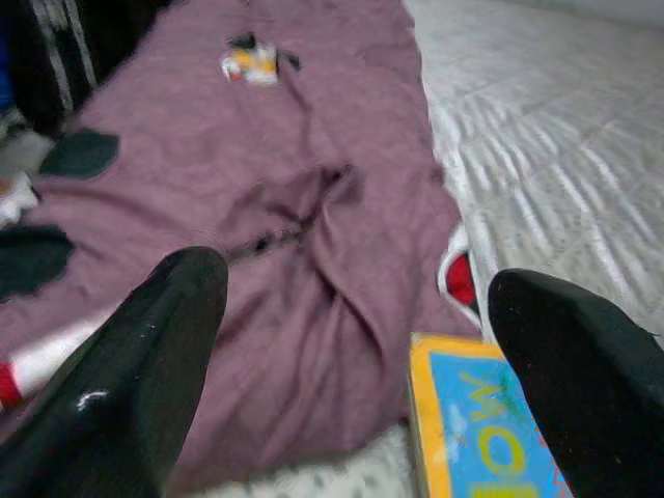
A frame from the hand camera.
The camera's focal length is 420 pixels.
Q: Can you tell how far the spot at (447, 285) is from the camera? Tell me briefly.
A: The camera depth at the spot at (447, 285) is 35.0 cm.
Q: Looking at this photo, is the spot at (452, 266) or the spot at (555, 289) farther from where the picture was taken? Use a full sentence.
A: Of the pair the spot at (452, 266) and the spot at (555, 289), the one farther out is the spot at (452, 266).
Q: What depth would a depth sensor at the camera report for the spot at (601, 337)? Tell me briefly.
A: The depth of the spot at (601, 337) is 6.5 cm.
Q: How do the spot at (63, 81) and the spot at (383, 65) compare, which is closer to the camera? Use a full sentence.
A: Between the spot at (63, 81) and the spot at (383, 65), the one closer to the camera is the spot at (383, 65).
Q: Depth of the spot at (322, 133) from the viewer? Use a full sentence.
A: The spot at (322, 133) appears at a camera distance of 47.4 cm.
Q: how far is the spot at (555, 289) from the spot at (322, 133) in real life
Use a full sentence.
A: The actual distance between the spot at (322, 133) and the spot at (555, 289) is close to 42.2 cm.
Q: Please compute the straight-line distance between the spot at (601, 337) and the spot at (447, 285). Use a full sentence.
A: Measured in 3D, the distance from the spot at (601, 337) to the spot at (447, 285) is 29.0 cm.
